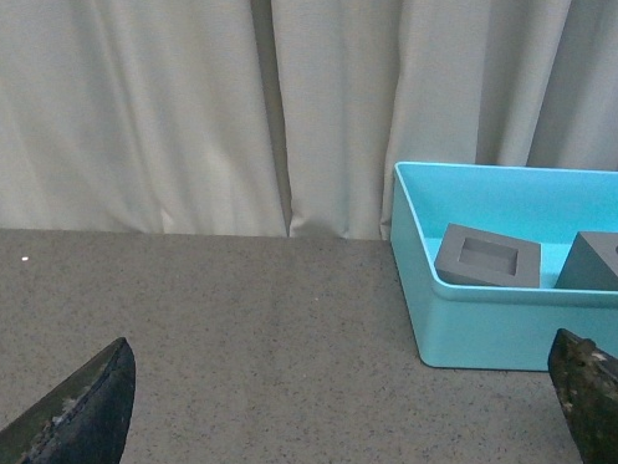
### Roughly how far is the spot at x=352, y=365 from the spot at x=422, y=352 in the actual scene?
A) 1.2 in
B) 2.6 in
B)

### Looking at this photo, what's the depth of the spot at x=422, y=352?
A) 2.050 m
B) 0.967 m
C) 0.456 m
C)

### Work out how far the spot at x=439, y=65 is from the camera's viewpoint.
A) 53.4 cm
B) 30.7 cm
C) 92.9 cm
A)

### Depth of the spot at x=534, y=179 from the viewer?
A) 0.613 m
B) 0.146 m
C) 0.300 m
A)

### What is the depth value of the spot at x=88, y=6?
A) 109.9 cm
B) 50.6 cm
B)

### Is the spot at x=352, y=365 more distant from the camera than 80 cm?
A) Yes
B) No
B)

